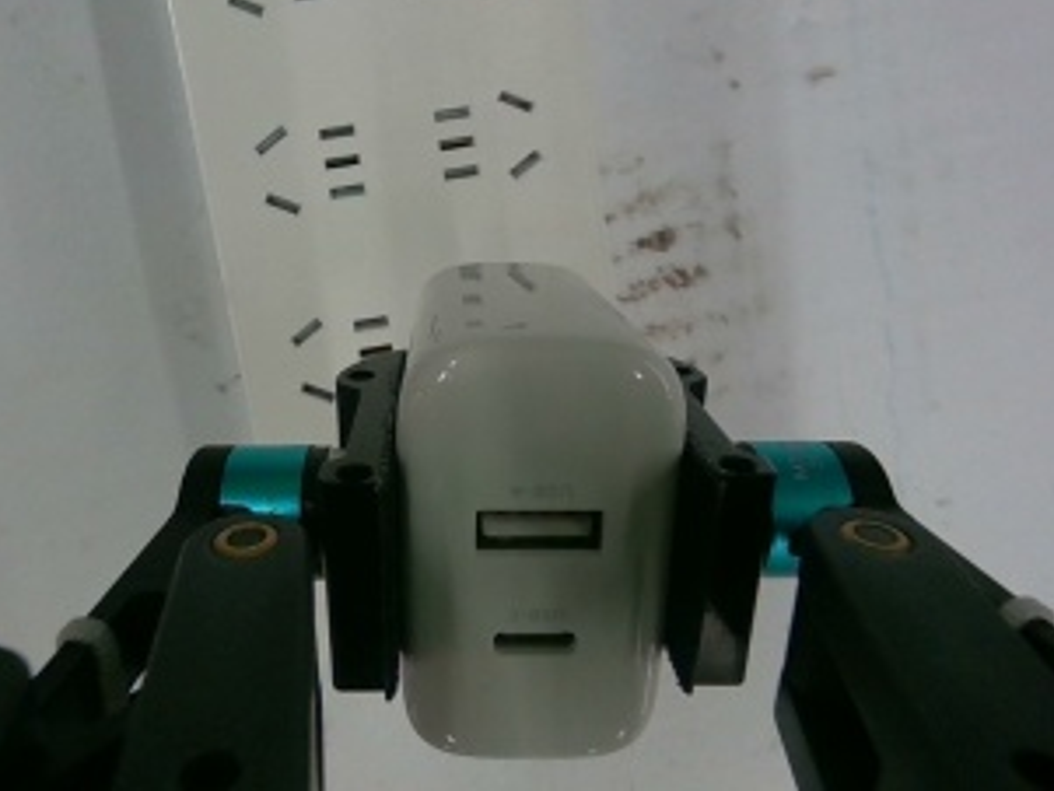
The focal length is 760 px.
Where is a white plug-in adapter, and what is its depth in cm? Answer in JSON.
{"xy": [541, 400], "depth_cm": 7.7}
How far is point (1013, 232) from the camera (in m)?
0.21
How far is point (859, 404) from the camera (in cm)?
21.0
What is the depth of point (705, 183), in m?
0.20
